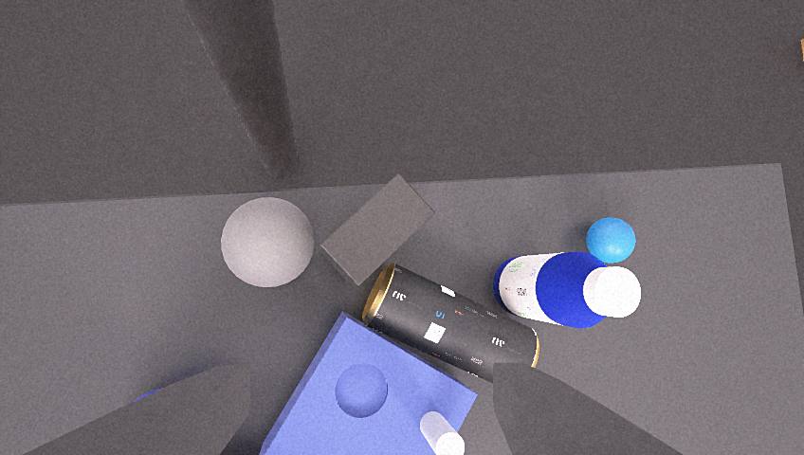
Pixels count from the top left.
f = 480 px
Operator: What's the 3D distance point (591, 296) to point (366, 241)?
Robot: 14.1cm.
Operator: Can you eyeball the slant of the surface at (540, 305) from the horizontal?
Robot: 90°.
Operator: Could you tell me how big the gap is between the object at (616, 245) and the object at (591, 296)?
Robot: 3.9cm.
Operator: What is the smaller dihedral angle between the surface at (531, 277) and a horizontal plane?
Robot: 90°.
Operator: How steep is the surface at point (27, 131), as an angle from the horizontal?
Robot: 0°.
